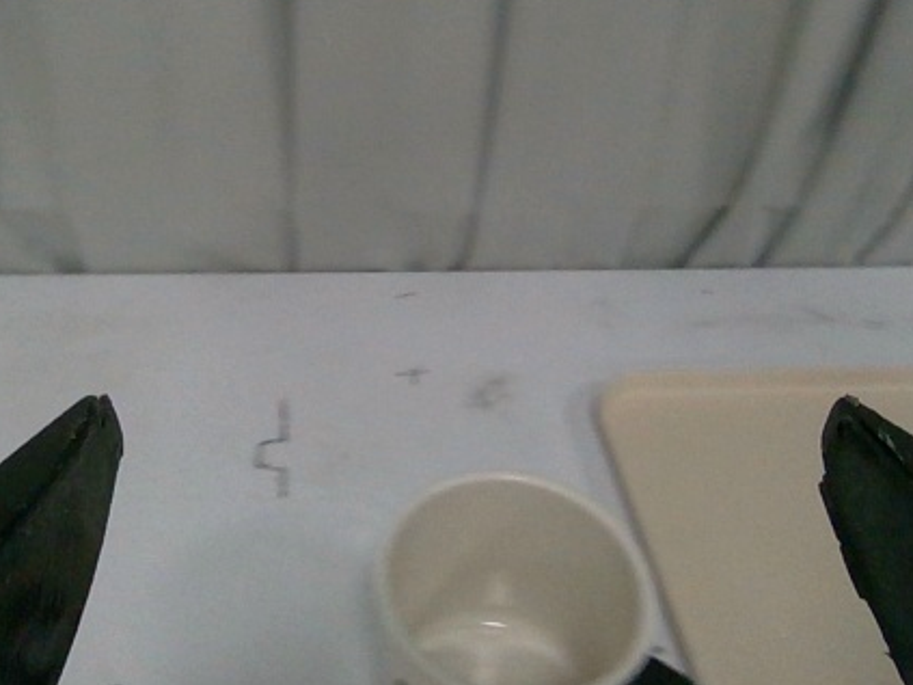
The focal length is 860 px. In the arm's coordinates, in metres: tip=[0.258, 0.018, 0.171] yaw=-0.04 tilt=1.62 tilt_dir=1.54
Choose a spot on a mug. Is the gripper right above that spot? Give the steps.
Mug: at (510, 606)
Going straight down, the gripper lands: below the picture
Gap right in the picture ≈ 0.063 m
Gap up in the picture ≈ 0.177 m
Picture right, in the arm's axes = (cos(yaw), sin(yaw)) = (cos(-0.04), sin(-0.04)) = (0.999, -0.040)
Picture up, in the arm's axes = (-sin(yaw), cos(yaw)) = (0.040, 0.999)
Move = gap right * picture right + gap up * picture up = 0.063 * (0.999, -0.040) + 0.177 * (0.040, 0.999) = (0.070, 0.174) m
Target = tip + move = (0.258, 0.018) + (0.070, 0.174) = (0.328, 0.192) m
Distance to move = sqrt(0.070^2 + 0.174^2) = 0.188 m
Lined up (within 0.02 m)? 0.188 >= 0.02, so no
